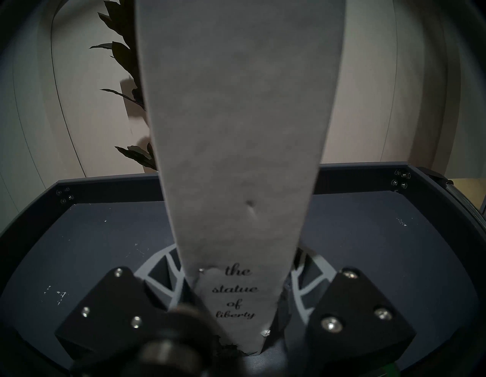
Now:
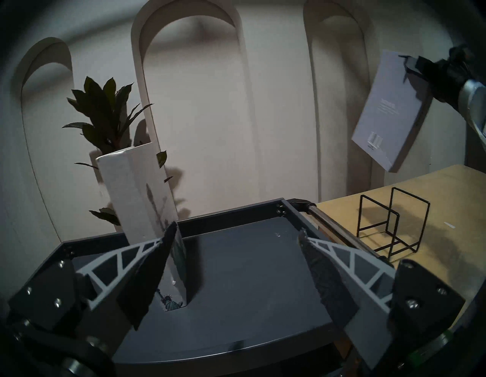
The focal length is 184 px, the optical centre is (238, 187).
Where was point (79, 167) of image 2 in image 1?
[107, 95]
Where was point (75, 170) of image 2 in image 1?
[104, 102]
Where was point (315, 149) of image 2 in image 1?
[387, 113]
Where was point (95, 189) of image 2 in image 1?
[124, 123]
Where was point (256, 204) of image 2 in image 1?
[368, 164]
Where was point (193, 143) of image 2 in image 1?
hidden
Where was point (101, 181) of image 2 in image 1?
[131, 115]
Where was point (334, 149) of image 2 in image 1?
[404, 119]
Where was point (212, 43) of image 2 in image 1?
out of view
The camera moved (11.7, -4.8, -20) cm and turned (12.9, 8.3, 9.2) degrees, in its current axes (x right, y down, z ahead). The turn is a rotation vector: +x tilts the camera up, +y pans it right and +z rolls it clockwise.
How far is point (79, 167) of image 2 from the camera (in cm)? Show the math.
In image 1: (107, 95)
Lens distortion: too large to triangulate
Depth by eye: about 139.0 cm
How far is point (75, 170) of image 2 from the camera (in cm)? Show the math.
In image 1: (104, 102)
Lens distortion: too large to triangulate
Depth by eye: about 139.2 cm
